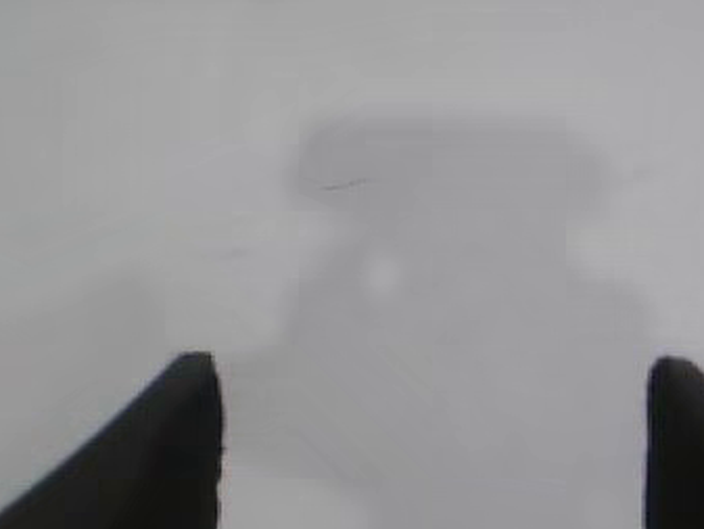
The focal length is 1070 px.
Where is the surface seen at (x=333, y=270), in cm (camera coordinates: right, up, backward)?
(-0.5, -0.2, -29.6)

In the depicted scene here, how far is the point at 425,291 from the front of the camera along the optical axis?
0.294 metres

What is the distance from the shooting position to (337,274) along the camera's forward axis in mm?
296

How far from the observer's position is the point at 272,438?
30.0cm

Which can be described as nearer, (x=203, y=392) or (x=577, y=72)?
(x=203, y=392)

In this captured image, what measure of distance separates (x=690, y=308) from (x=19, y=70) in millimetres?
194

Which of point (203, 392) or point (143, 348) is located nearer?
point (203, 392)

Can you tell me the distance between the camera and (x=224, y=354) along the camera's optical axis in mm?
300

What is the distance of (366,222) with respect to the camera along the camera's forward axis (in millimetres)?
294

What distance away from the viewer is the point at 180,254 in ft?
0.982

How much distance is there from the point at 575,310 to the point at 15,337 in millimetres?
152

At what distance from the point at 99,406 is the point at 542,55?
0.154 m

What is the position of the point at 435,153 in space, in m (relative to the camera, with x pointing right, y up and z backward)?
(0.023, 0.030, -0.291)

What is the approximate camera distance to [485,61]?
28.8cm

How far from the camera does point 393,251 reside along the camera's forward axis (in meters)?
0.294

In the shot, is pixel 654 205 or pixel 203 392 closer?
pixel 203 392

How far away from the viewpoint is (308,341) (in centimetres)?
29.7

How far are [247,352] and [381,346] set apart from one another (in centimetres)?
3.6

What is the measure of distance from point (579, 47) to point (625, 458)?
0.112 meters

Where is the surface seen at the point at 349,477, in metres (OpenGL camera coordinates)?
(0.000, -0.057, -0.298)

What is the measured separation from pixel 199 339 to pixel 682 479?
20.7 cm
